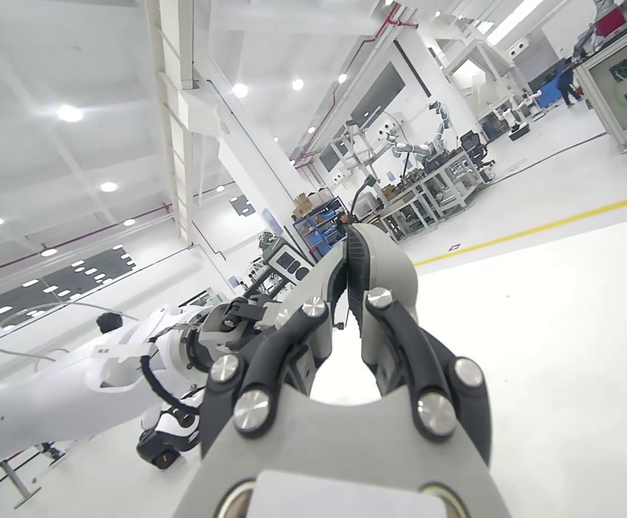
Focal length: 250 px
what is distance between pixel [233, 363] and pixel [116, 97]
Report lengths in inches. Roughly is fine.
about 257 inches

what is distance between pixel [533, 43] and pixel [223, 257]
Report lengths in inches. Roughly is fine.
about 364 inches

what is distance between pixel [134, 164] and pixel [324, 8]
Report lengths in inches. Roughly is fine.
about 215 inches

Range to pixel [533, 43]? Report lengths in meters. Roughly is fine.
about 4.23 meters

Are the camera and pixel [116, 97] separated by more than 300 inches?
no

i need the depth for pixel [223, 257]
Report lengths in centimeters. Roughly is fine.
about 765 centimeters

